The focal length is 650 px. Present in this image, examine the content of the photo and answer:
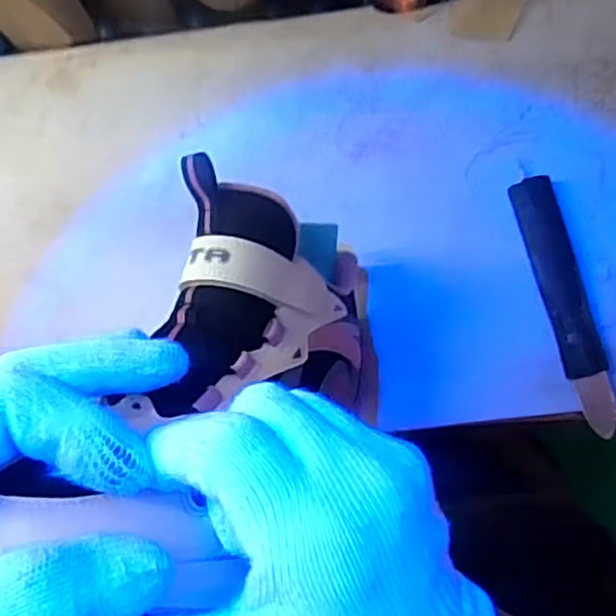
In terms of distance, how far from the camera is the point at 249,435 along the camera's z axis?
205 mm

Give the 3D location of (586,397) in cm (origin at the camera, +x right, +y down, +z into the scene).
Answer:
(17.2, 5.5, 37.5)

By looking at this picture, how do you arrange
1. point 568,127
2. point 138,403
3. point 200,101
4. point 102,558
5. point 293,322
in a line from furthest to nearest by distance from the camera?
1. point 200,101
2. point 568,127
3. point 293,322
4. point 138,403
5. point 102,558

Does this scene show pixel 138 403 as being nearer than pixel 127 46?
Yes

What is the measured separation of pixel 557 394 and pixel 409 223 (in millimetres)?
151

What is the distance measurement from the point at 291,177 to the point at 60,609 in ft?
1.112

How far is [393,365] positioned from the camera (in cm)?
42.2

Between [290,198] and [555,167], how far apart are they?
0.182 m

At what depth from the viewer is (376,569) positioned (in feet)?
0.640

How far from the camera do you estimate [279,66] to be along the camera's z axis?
0.483 m

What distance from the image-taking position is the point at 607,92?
0.415 m

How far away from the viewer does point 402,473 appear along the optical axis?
21.9 centimetres

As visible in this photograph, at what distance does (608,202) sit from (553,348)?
10.5 cm

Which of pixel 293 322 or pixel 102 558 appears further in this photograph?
pixel 293 322

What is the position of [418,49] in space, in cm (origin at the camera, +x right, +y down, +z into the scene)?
(8.1, -18.1, 45.7)

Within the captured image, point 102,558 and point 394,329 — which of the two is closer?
point 102,558

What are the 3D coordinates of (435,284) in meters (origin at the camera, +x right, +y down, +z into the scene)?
(0.088, -0.016, 0.426)

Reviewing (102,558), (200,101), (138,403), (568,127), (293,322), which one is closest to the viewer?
(102,558)

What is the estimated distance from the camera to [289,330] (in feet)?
1.041

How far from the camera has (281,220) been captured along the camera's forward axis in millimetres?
320

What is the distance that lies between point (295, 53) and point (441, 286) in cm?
20.1

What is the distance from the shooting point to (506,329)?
40.3cm

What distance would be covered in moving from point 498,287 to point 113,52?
34.2cm
